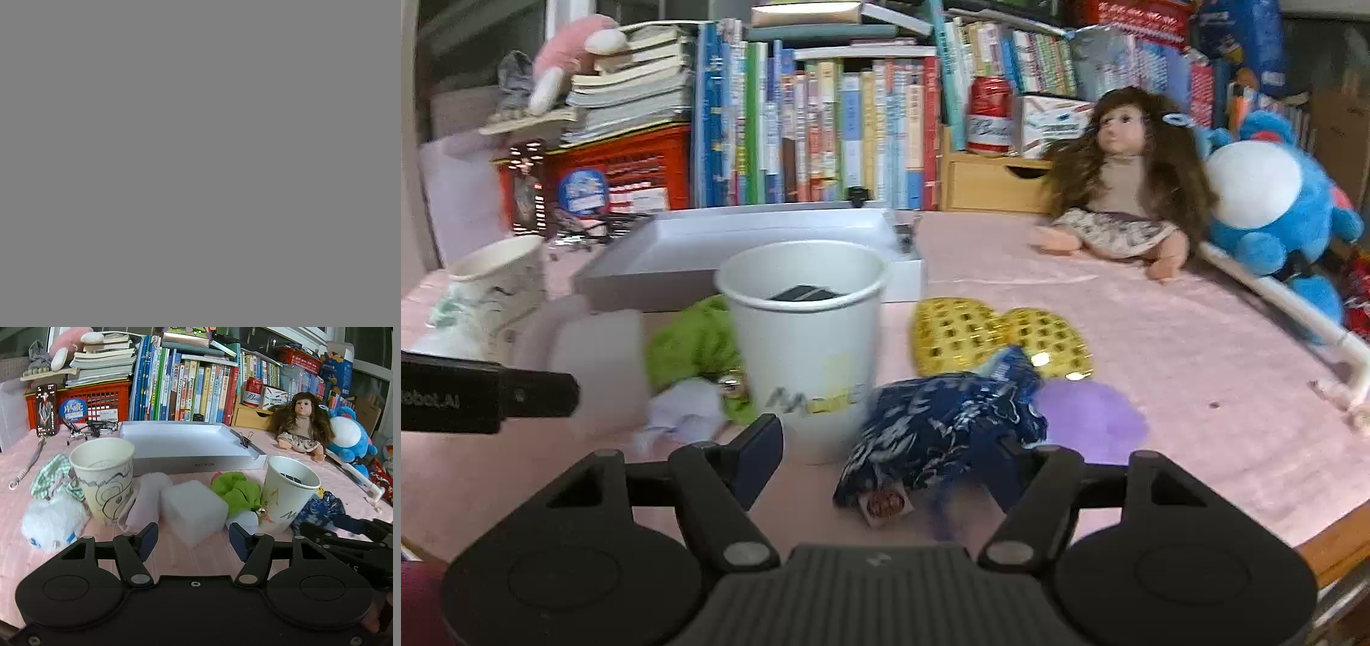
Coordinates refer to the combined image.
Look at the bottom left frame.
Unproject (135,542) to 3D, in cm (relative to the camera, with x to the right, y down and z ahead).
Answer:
(-3.5, 3.5, 9.8)

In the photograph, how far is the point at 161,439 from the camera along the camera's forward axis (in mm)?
448

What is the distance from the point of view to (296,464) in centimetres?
23.6

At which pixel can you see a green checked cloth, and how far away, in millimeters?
(52, 477), 198 millimeters

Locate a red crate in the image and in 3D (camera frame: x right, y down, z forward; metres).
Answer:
[103, 398], at (-0.282, -0.256, 0.471)

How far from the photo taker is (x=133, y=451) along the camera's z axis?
0.621 feet

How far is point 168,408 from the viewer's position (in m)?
0.594

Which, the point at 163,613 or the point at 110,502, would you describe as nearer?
the point at 163,613

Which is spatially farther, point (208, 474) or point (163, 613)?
point (208, 474)

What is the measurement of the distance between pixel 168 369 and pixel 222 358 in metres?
0.195

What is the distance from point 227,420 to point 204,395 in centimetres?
12.6

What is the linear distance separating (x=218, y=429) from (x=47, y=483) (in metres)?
0.477

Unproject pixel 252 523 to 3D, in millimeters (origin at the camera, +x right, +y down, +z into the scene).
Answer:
(70, 51, 215)

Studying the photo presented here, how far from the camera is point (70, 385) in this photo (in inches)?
15.50

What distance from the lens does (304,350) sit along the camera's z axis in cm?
54.7

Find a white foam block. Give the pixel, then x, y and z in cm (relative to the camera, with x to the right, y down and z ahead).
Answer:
(194, 510), at (-0.1, 3.0, 19.1)

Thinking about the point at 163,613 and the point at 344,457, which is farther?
the point at 344,457

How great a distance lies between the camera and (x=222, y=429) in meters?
0.536

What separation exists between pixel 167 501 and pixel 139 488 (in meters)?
0.035

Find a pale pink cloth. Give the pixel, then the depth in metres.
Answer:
[147, 499], 0.196 metres

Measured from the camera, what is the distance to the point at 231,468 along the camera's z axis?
35.8 centimetres

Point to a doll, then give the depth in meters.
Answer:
(299, 425), 0.545 meters

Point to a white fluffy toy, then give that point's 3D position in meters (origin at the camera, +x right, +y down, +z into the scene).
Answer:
(52, 521), at (-0.151, 0.042, 0.148)
